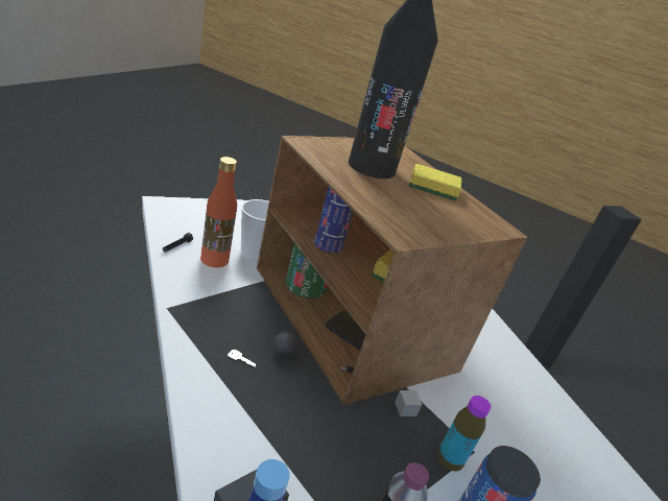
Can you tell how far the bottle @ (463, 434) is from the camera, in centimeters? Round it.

The range from the camera to the bottle @ (463, 434) is 76 cm.

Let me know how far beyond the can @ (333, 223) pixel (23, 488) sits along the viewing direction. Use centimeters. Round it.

Taking the can @ (333, 223) as the reference, pixel (23, 488) is farther away by 36 cm.

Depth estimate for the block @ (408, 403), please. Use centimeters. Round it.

The block @ (408, 403) is at a depth of 86 cm.

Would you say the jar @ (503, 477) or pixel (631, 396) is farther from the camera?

Comparing pixel (631, 396) and the jar @ (503, 477), the more distant object is pixel (631, 396).

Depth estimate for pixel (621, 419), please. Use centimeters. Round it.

Looking through the camera, pixel (621, 419) is about 199 cm away.

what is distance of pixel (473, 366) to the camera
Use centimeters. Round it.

The depth at pixel (473, 366) is 102 cm.

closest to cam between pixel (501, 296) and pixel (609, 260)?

Looking at pixel (501, 296) and pixel (609, 260), the camera sits closer to pixel (609, 260).

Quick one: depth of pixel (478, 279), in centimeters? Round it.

The distance between the lens and pixel (478, 279) is 84 cm.

